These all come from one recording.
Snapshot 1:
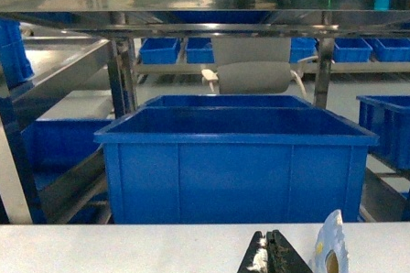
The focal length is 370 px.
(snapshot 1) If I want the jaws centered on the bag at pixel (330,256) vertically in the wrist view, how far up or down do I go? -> 164 mm down
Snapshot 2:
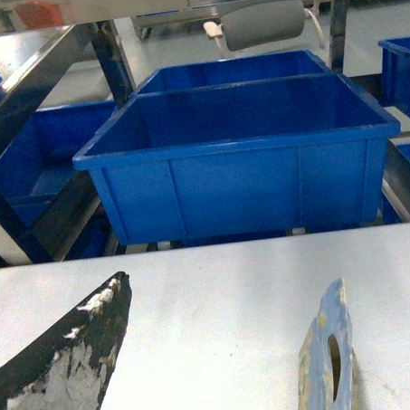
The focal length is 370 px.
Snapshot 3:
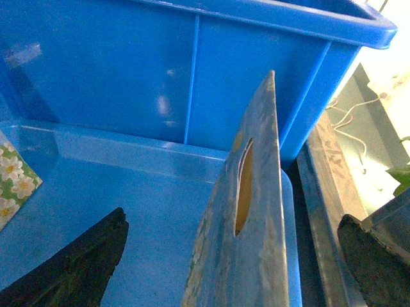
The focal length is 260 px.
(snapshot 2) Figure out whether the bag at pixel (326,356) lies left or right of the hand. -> Right
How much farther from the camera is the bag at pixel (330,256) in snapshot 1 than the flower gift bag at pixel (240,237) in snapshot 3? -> 228 mm
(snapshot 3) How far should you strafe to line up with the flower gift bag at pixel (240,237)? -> 2 mm to the right
